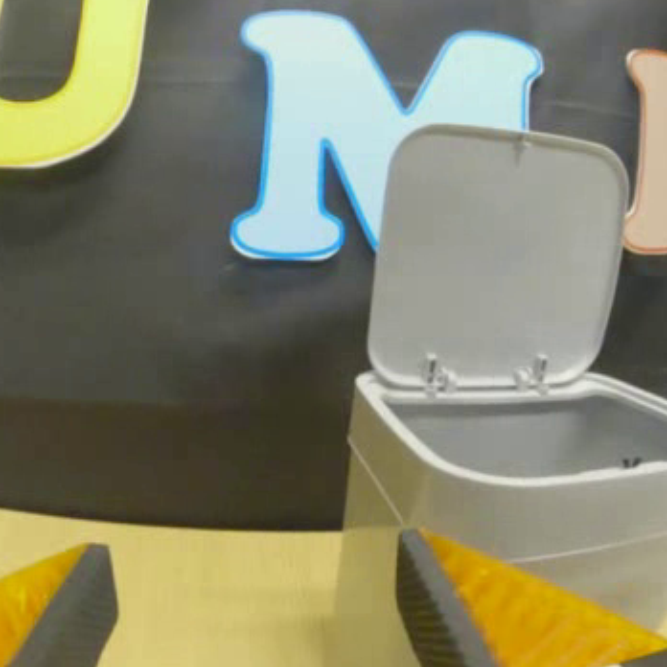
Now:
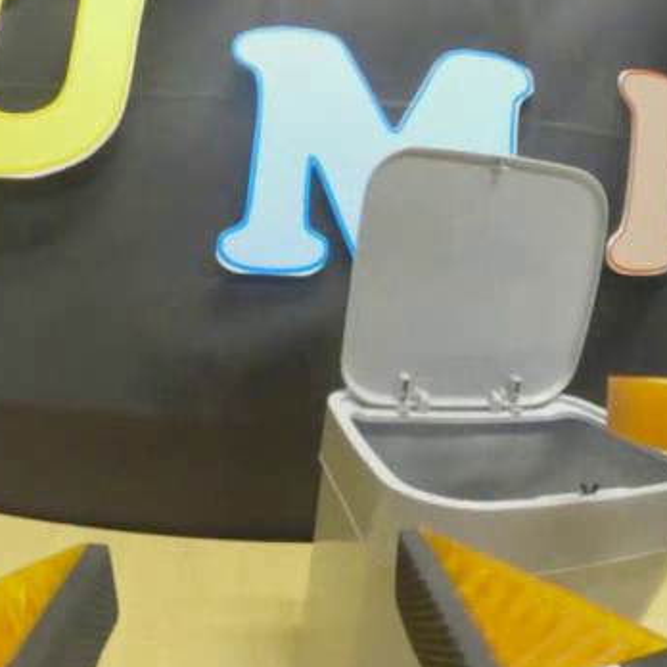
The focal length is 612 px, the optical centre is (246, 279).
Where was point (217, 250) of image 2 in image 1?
[231, 235]
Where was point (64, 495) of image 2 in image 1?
[82, 491]
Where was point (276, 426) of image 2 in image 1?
[298, 413]
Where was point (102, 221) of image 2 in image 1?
[113, 210]
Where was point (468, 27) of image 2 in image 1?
[476, 9]
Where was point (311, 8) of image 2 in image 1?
out of view
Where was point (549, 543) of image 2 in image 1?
[586, 520]
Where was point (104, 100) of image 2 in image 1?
[113, 87]
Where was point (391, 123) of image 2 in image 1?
[403, 105]
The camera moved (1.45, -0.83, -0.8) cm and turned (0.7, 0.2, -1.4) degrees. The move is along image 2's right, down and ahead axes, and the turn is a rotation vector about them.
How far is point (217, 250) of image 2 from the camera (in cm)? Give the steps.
In image 1: (231, 235)
Lens distortion: small
Corrected for the turn = (231, 235) rotated by (-0.7, -0.2, 1.4) degrees = (230, 242)
Parallax in x = 230 - 217 = 13 px
Pixels from centre = 230 - 246 = -16 px
Depth = (focal length * move right - pixels from centre * move ahead) / parallax = (612 * 1.45 - (-16) * (-0.8)) / 13 = (887.4 - 12.8) / 13 = 874.6 / 13 = 67.3 cm
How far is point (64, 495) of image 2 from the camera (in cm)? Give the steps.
In image 1: (82, 491)
Lens distortion: too large to triangulate
Depth by eye ≈ 69.4 cm
